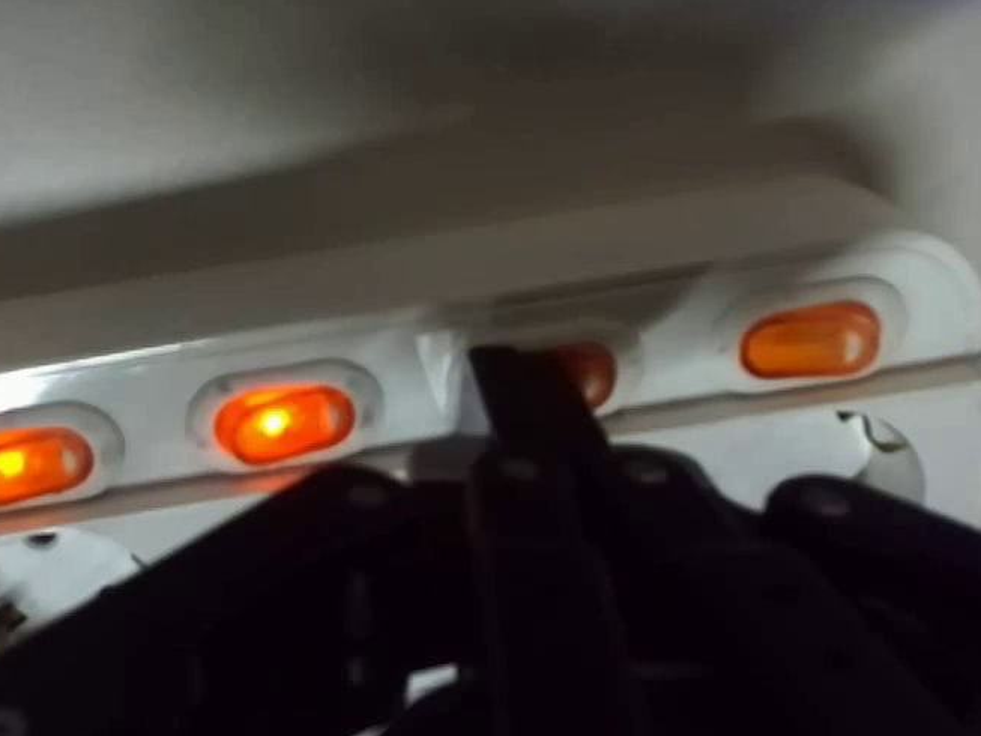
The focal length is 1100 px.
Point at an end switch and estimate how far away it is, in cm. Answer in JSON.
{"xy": [811, 338], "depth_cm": 17.4}
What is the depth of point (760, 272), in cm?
16.8
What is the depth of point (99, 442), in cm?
17.1
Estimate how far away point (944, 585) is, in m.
0.108
